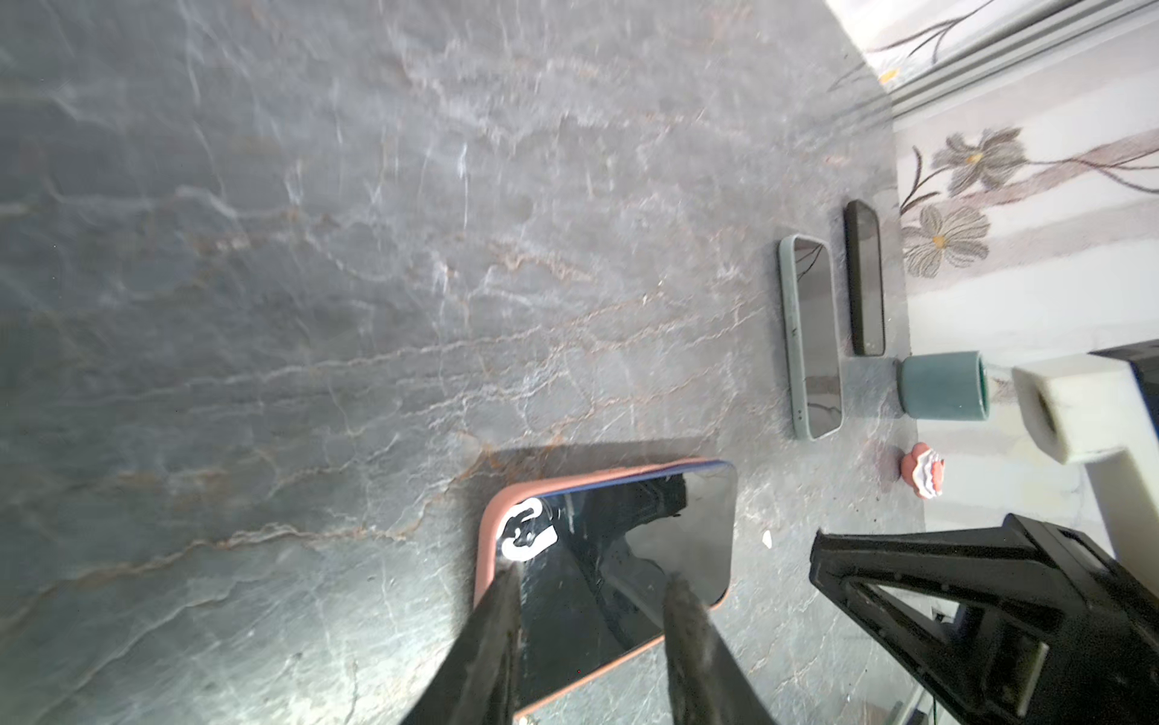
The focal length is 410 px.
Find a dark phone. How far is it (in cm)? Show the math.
Position in the image: (863, 230)
Edge pixels: (860, 201), (869, 355)
Apparent size = √((869 − 860)² + (355 − 201)²) = 154 px
Actual size ≈ 14.9 cm
Distance = focal length × actual size / apparent size = 410 × 14.9 / 154 = 39.7 cm
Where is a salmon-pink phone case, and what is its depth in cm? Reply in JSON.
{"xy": [521, 492], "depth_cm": 14.1}
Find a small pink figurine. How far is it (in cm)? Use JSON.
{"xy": [923, 466], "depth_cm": 45.2}
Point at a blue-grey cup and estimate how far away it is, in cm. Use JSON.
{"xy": [939, 381], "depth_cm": 46.8}
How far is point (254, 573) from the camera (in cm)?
10.6
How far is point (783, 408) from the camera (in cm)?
30.3
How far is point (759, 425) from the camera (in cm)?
27.8
